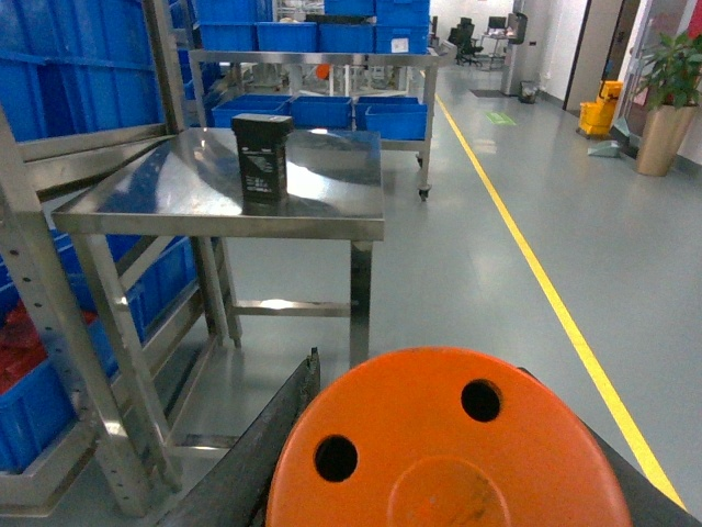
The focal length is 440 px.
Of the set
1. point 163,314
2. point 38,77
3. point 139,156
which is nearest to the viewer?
point 38,77

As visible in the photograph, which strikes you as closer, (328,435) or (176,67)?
(328,435)

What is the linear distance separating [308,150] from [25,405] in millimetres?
764

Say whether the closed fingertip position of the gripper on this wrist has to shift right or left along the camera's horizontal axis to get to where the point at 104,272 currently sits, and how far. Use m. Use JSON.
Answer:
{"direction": "left", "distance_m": 0.465}

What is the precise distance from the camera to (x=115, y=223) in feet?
2.357

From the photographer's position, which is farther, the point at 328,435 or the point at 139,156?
the point at 139,156

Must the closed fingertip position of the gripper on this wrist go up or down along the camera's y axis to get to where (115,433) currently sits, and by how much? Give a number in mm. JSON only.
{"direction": "down", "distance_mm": 313}

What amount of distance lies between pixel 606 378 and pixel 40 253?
166.1 cm

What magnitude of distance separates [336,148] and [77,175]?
21.72 inches

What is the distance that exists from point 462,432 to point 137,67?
1298 millimetres

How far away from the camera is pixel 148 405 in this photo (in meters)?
0.972

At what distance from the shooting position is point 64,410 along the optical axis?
2.868 ft

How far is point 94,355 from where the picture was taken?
2.781ft

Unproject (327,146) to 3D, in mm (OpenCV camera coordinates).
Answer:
(-78, -318, 1101)

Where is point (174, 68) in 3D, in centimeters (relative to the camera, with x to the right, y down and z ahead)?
(-48.2, -53.9, 115.0)

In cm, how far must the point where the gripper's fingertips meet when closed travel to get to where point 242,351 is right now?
160.2

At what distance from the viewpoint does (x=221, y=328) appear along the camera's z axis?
61.88 inches

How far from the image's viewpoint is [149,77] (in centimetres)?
116.9

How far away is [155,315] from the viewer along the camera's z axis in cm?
131.0

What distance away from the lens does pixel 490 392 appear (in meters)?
0.074

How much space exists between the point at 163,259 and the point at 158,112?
426mm

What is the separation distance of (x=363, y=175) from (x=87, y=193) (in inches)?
20.33

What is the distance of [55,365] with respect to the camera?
80.1 cm

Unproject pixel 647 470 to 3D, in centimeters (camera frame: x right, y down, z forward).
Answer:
(80.8, 55.0, 122.8)

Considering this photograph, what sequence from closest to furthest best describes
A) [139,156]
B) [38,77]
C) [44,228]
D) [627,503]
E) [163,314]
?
[627,503] < [44,228] < [38,77] < [139,156] < [163,314]

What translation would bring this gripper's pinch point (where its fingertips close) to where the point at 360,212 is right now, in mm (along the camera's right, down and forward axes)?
(-6, -127, 644)
